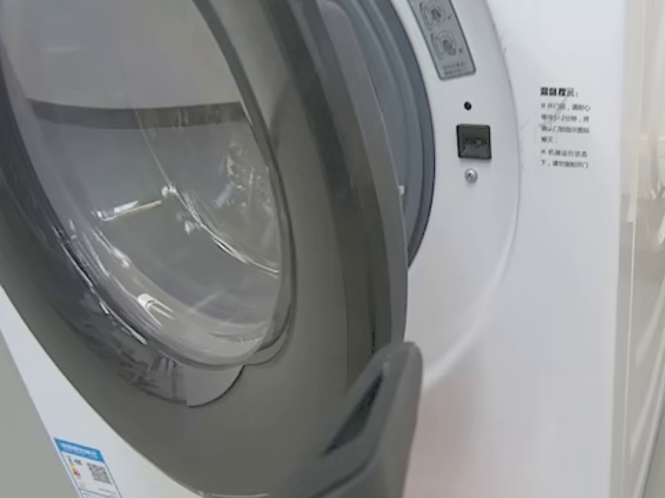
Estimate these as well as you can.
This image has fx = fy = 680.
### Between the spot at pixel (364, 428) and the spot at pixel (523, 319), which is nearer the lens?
The spot at pixel (364, 428)

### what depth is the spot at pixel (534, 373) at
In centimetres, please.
47.0 cm

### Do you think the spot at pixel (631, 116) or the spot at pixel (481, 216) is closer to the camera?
The spot at pixel (631, 116)

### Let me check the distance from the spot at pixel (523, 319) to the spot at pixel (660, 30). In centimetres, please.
23.7 cm

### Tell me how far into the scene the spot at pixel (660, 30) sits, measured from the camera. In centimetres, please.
46.7 cm

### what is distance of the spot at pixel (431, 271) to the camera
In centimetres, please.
50.9 cm

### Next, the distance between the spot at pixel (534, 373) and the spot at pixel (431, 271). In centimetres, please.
10.9 cm

